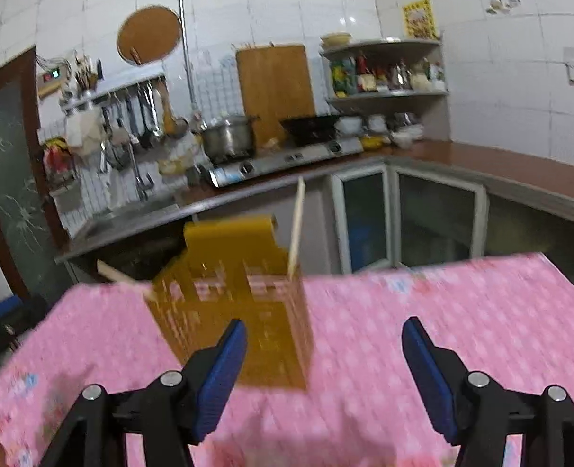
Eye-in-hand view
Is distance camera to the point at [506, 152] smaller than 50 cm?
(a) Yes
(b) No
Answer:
(b)
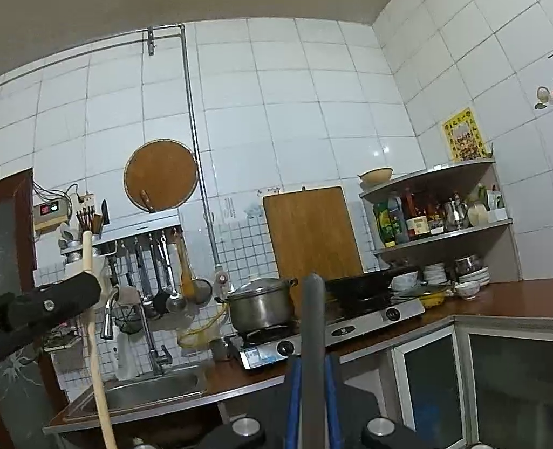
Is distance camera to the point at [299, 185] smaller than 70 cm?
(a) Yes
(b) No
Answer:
(b)
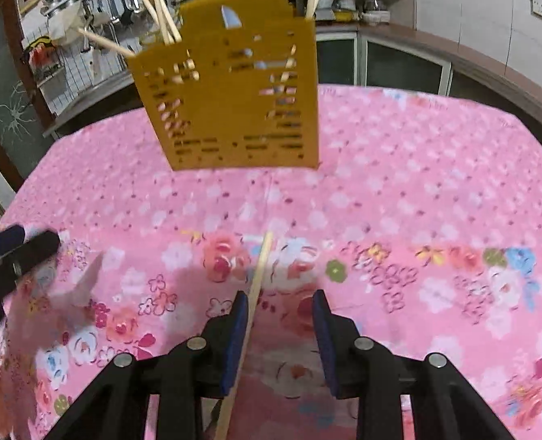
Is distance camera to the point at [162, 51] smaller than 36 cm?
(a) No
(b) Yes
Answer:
(b)
